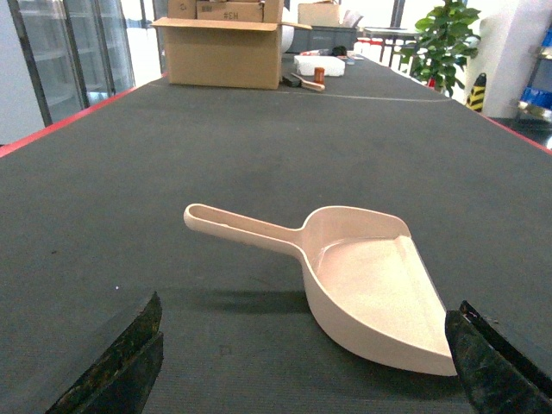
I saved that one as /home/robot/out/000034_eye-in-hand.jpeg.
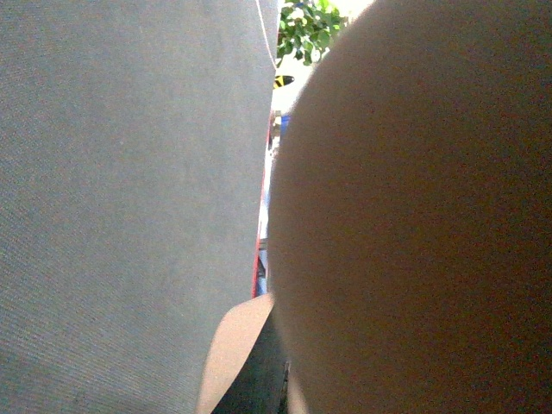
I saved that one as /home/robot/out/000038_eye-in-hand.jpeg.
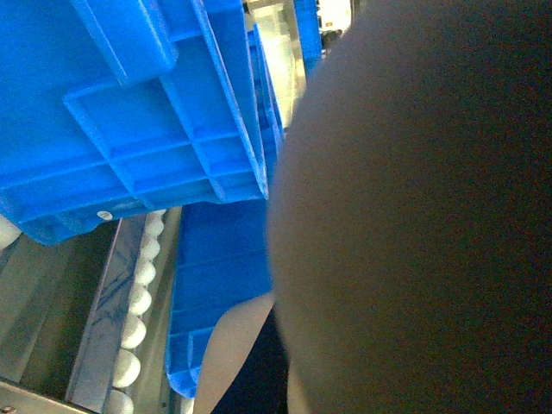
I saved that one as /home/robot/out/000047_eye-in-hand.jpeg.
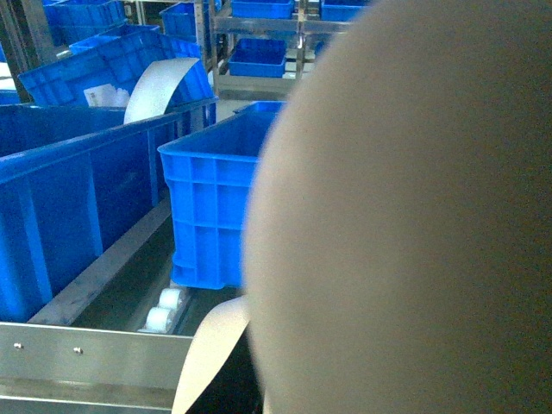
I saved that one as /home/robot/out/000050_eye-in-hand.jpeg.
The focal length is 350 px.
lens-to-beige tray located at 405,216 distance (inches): 1.9
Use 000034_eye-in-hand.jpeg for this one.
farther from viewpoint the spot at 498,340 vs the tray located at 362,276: tray located at 362,276
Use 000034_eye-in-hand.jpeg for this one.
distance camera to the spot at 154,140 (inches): 31.9
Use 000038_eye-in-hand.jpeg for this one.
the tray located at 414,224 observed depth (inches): 1.8
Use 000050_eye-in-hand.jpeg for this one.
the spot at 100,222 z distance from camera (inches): 17.1
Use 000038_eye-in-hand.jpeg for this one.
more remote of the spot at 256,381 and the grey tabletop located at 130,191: grey tabletop located at 130,191
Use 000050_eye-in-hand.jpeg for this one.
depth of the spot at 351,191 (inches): 2.0
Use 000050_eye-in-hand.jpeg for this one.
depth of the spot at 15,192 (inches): 12.2
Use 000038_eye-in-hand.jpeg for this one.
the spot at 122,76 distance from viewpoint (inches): 11.9
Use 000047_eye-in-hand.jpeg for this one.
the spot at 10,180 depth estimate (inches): 7.5
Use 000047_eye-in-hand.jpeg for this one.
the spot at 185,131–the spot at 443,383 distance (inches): 6.6
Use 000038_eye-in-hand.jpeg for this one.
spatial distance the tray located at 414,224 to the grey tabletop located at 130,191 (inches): 11.4
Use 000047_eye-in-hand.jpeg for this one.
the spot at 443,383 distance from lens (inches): 1.9
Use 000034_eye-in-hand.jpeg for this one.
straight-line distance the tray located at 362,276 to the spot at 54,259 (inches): 15.1
